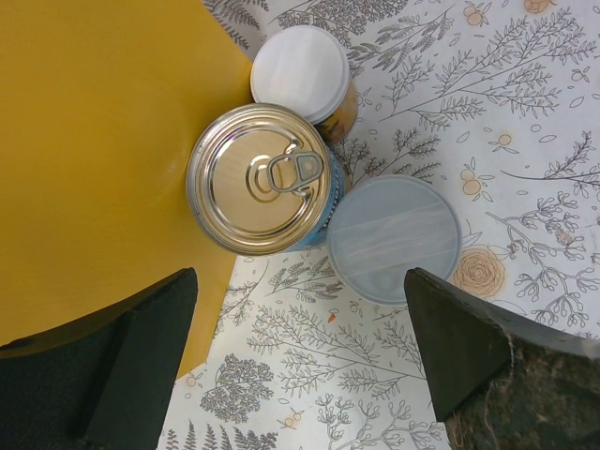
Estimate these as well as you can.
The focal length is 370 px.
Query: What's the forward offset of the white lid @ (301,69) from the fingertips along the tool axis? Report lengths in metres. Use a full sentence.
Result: Looking down the gripper's axis, the fingertips are behind the white lid @ (301,69) by 0.149 m.
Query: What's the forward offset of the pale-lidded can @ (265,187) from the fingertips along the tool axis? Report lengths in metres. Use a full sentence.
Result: Looking down the gripper's axis, the fingertips are behind the pale-lidded can @ (265,187) by 0.069 m.
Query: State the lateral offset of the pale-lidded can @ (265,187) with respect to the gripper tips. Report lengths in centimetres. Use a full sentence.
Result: To be in line with the pale-lidded can @ (265,187), the fingertips should slide 2.1 cm to the left.
